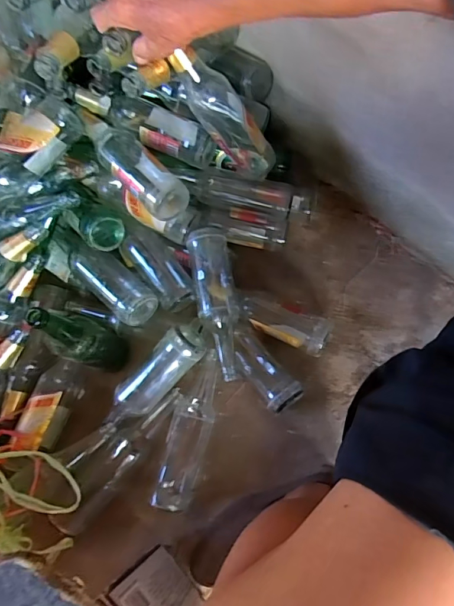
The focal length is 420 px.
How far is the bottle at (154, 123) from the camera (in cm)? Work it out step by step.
Opposite edges: (74, 91), (215, 156)
Actual size ≈ 26.6 cm
Apparent size = √((215 - 74)² + (156 - 91)²) = 155 px
Depth = focal length × actual size / apparent size = 420 × 26.6 / 155 = 72.1 cm
